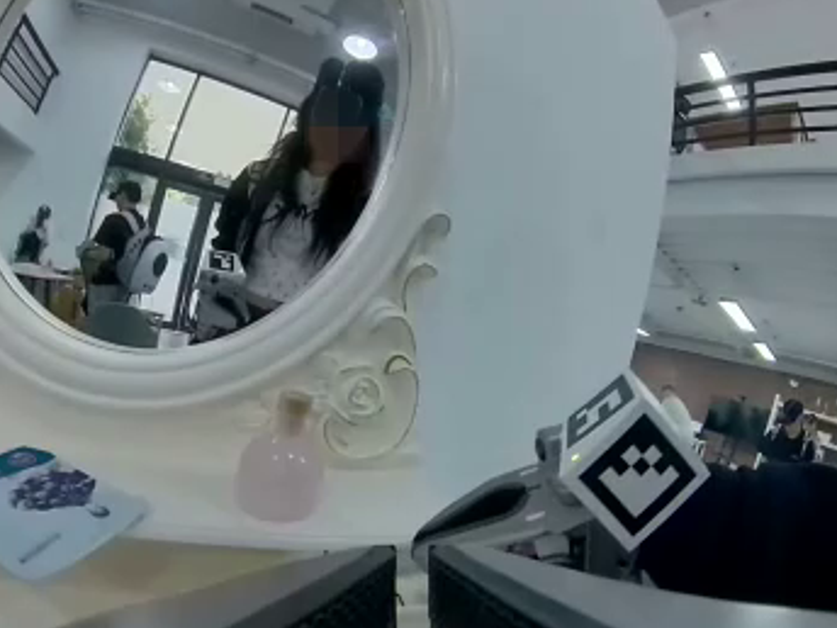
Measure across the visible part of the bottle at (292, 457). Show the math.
True size ≈ 7.0 cm
Opposite edges: (242, 457), (322, 457)
Apparent size = 322 - 242 = 80 px
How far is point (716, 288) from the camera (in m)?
3.44
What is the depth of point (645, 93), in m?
0.64
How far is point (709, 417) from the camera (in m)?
4.34
